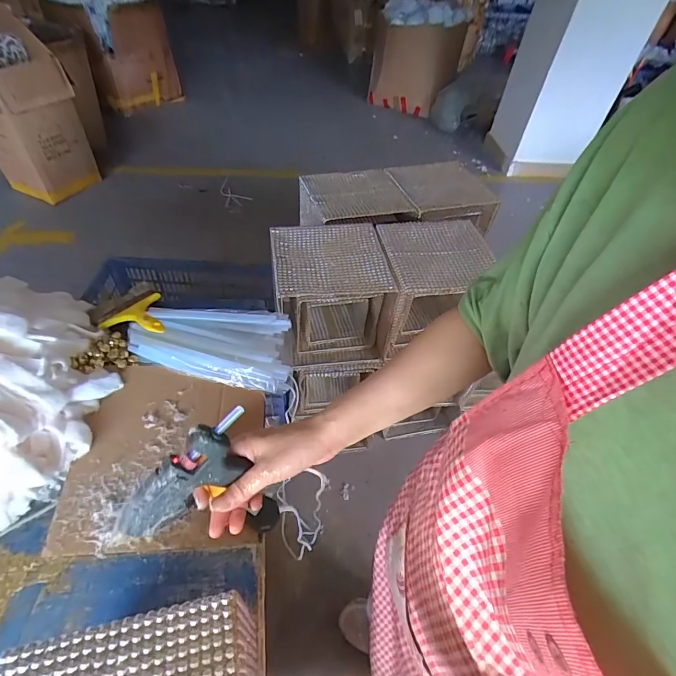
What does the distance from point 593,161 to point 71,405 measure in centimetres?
82.6

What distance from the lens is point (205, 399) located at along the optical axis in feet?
2.515

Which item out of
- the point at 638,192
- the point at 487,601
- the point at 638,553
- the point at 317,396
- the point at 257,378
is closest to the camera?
the point at 638,553

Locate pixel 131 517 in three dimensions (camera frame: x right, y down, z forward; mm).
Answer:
(-183, 159, 353)

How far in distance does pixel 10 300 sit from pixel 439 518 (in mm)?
849

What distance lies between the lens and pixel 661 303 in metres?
0.183

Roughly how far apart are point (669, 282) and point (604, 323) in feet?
0.101

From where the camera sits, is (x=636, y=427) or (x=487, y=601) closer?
(x=636, y=427)

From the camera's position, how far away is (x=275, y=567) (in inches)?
48.22

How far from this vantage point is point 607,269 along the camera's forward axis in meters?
0.220

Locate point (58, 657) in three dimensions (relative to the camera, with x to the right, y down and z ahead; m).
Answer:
(-0.247, 0.283, 0.354)

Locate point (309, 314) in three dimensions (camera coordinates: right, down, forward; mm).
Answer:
(-84, -70, 1170)

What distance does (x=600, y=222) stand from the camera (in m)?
0.233

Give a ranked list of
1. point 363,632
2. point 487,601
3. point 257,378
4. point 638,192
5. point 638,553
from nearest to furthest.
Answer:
point 638,553, point 638,192, point 487,601, point 257,378, point 363,632

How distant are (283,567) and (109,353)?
0.852 m

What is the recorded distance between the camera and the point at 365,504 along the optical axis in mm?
1367

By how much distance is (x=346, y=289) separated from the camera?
92.7cm

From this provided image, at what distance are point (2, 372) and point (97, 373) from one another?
5.47 inches

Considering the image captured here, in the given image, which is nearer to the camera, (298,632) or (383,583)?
(383,583)

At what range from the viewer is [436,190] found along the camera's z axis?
158.1cm

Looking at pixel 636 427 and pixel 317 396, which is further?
pixel 317 396

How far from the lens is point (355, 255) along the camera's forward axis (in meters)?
1.026

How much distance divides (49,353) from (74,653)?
0.539m
